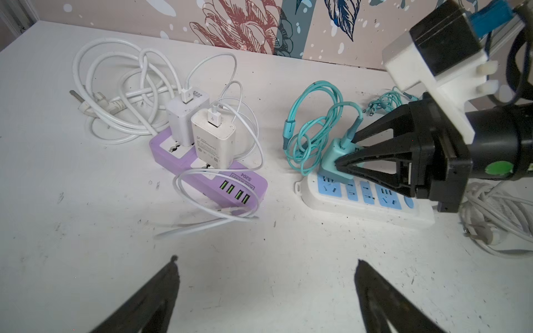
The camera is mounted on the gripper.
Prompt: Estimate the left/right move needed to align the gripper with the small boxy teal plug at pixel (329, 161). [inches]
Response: right by 3.0 inches

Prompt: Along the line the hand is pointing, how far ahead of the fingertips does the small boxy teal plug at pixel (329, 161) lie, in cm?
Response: 14.0 centimetres

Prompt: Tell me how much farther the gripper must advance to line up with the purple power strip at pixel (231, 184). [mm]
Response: 131 millimetres

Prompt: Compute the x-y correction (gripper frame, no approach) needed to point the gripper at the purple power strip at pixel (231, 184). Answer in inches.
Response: left by 1.6 inches, down by 1.5 inches

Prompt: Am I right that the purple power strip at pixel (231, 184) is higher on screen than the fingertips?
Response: yes

